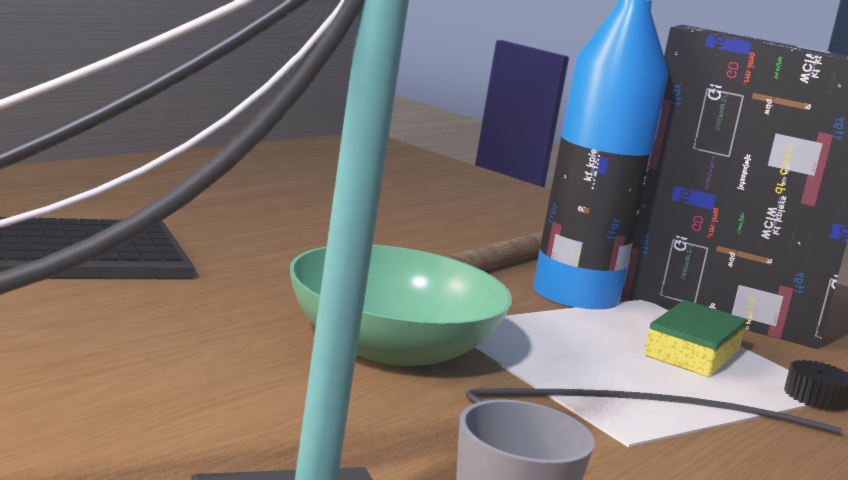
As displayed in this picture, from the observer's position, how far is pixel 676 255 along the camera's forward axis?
117.7cm

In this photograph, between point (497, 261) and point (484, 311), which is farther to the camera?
point (497, 261)

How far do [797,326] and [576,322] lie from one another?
0.223m

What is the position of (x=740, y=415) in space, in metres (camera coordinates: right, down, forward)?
(0.254, 0.141, 0.952)

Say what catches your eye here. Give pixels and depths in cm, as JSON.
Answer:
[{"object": "sponge", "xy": [695, 337], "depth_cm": 102.0}, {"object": "bowl", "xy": [413, 297], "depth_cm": 104.4}]

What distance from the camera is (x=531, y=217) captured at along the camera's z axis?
1457mm

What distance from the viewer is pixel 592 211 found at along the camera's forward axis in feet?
3.674

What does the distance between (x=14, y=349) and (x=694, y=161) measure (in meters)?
0.649

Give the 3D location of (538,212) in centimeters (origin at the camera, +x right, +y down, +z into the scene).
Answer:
(14.3, -3.4, 148.6)

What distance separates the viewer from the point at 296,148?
161.6cm

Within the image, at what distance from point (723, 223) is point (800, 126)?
118 millimetres

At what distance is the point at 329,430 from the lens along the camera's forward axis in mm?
640

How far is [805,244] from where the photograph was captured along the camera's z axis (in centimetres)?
112.8

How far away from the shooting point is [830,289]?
112.8 centimetres

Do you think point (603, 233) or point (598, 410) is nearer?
point (598, 410)

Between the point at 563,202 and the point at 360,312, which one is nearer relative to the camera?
the point at 360,312

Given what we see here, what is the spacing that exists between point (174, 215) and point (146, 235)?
13.2cm

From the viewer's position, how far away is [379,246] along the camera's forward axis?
3.442 ft
